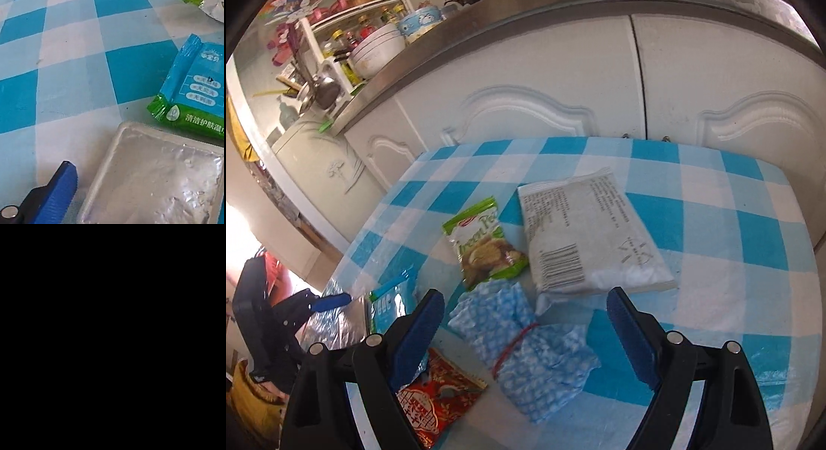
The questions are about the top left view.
I need to know which is nearer the camera, the spot at x=188, y=100 or the spot at x=125, y=43. spot at x=188, y=100
Distance of the silver foil pouch near x=155, y=196 relative to the table near x=10, y=97? I need it in millimeters. Digits only. 130
Check which of the spot at x=152, y=44 and the silver foil pouch near x=155, y=196 is farther from the camera. spot at x=152, y=44
The spot at x=188, y=100 and the spot at x=203, y=184: distance? I need it in millimeters. Digits only. 50
What's the distance from my viewpoint to the table near x=10, y=97? I need it in millimeters. Digits only. 171
Estimate the distance from the camera to the spot at x=169, y=121. I need it in millimeters. Digits only. 130
Which is closer to where the photo was taken from, the spot at x=69, y=87 or the spot at x=203, y=184? spot at x=203, y=184
